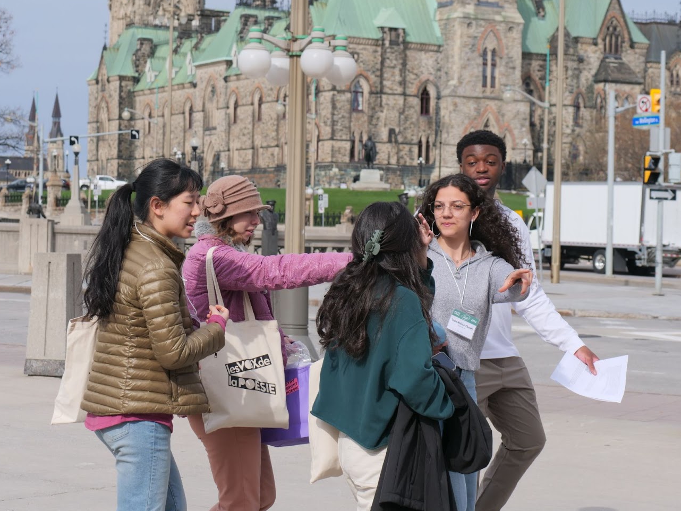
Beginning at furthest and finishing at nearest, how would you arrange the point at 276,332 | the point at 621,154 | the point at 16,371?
the point at 621,154 → the point at 16,371 → the point at 276,332

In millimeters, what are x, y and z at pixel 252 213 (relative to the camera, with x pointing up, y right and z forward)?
(172, -357, 4915)

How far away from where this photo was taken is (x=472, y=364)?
4.85 meters

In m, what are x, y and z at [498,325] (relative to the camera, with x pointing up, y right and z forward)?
(-0.32, 0.73, 5.59)

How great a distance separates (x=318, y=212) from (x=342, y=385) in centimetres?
7174

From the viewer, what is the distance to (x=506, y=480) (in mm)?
5565

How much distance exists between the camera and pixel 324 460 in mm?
4238

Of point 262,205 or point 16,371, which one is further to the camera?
point 16,371

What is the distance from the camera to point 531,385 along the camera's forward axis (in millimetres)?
5700

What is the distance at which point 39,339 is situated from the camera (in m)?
11.9

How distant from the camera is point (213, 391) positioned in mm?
4525

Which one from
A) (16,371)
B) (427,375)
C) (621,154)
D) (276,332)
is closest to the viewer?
(427,375)

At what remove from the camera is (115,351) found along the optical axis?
433 centimetres

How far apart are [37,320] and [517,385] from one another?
24.4 feet

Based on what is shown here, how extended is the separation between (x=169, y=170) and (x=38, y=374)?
7848 millimetres

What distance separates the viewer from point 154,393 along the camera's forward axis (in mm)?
4279

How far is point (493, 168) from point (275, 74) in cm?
896

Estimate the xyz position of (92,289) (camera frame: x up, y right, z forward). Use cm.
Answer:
(-12, -89, 433)

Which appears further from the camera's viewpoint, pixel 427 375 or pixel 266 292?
pixel 266 292

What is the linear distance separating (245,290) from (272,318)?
21 cm

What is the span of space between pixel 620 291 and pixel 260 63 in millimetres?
18126

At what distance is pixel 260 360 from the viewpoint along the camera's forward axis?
4.60 metres

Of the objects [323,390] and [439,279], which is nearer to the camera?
[323,390]
